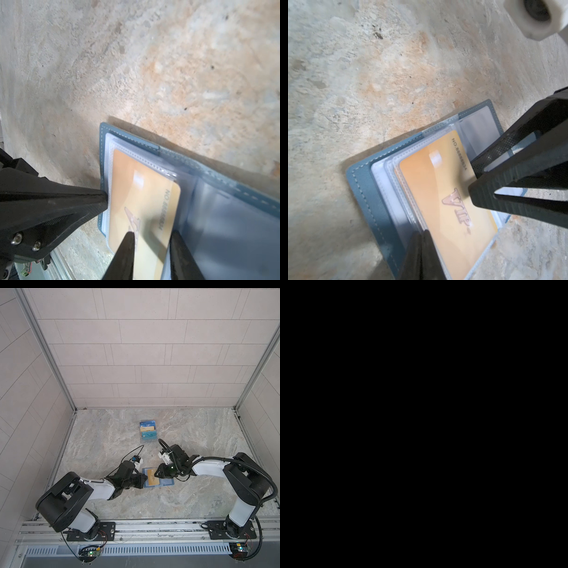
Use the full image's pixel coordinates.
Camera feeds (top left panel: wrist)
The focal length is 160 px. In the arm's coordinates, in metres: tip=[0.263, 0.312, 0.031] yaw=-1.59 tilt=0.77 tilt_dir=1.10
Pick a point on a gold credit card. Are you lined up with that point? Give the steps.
Gold credit card: at (139, 193)
Where the gripper would land if it went straight down: (149, 239)
Error right in the picture ≈ -0.007 m
Error up in the picture ≈ 0.025 m
Picture right, in the arm's axes = (cos(yaw), sin(yaw)) = (cos(-1.59), sin(-1.59)) = (-0.019, -1.000)
Picture up, in the arm's axes = (-sin(yaw), cos(yaw)) = (1.000, -0.019)
Move = error right · picture right + error up · picture up = -0.007 · (-0.019, -1.000) + 0.025 · (1.000, -0.019) = (0.025, 0.007) m
New position = tip + move = (0.263, 0.312) + (0.025, 0.007) = (0.288, 0.319) m
Length of the move = √(0.025² + 0.007²) = 0.026 m
Lined up (within 0.02 m)? 0.026 ≥ 0.02, so no
